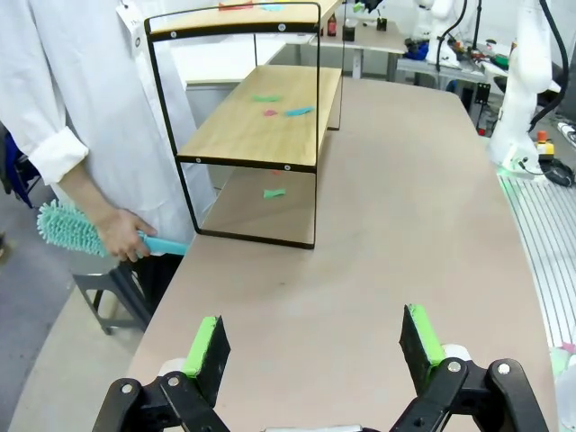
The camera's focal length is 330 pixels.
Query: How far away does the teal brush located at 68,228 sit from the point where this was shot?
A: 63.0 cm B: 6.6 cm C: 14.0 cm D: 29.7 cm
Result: A
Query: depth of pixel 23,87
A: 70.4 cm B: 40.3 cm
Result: B
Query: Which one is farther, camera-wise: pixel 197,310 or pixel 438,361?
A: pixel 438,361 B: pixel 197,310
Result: B
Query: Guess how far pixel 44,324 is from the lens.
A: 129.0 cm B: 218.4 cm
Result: A
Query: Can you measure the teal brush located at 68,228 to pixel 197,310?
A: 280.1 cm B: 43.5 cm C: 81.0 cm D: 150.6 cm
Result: B
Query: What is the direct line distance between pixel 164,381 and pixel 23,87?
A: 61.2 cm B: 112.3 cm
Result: A
